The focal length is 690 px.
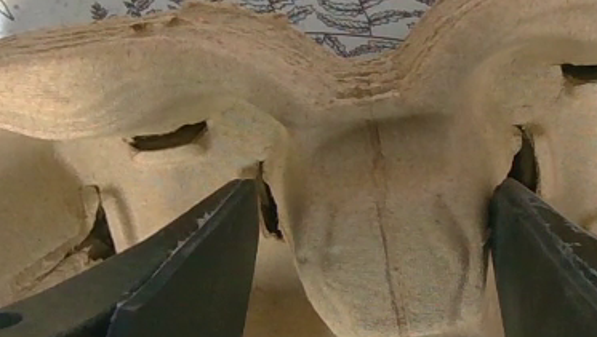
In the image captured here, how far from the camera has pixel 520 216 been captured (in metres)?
0.116

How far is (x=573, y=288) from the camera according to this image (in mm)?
85

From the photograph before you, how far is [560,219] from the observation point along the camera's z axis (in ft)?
0.370

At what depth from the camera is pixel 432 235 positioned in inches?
5.30

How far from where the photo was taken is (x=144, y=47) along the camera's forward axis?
12.5 centimetres

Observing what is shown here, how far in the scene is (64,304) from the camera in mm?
87

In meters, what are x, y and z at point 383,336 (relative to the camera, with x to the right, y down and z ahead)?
(0.018, 0.035, 0.147)

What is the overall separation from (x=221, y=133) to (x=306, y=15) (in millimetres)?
57

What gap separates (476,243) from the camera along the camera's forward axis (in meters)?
0.138

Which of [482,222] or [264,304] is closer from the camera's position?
[482,222]

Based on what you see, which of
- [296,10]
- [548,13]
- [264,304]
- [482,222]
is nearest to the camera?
[548,13]

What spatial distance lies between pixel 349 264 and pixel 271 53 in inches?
1.76

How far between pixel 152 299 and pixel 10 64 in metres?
0.064

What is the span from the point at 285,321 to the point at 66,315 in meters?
0.090

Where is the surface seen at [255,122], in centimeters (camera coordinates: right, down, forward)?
(-0.9, -1.0, 14.5)

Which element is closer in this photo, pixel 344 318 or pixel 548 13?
pixel 548 13

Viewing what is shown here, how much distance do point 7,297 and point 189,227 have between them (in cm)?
6.5

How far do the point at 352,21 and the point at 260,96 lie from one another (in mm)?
75

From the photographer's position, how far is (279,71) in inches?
4.89

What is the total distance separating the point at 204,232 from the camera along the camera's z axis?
0.114 metres

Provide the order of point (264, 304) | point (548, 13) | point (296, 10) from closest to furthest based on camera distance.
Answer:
point (548, 13), point (264, 304), point (296, 10)

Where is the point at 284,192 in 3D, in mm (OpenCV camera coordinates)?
(-2, 4, 139)

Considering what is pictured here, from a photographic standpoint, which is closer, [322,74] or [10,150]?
[322,74]
